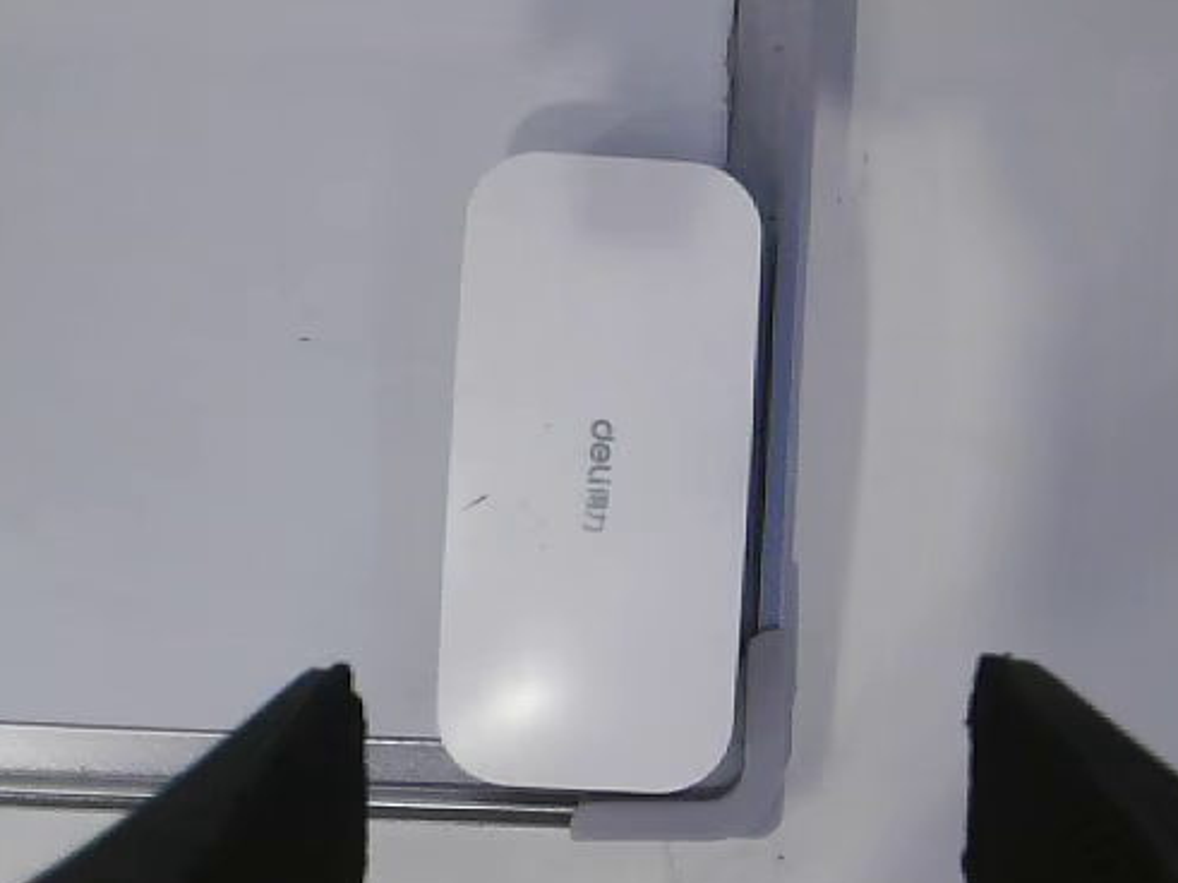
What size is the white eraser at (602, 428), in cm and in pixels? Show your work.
Physical size ~ 13.1 cm
Endpoints: (580, 788), (619, 160)
Apparent size = sqrt((619 - 580)**2 + (788 - 160)**2) = 629 px
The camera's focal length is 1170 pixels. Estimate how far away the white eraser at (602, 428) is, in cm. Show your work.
Distance from the camera = focal length * physical size / apparent size = 1170 * 13.1 / 629 = 24.4 cm
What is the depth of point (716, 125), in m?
0.271
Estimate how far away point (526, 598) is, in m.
0.240
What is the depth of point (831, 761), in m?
0.288
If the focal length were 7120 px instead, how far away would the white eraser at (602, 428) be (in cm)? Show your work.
Distance from the camera = focal length * physical size / apparent size = 7120 * 13.1 / 629 = 148.3 cm
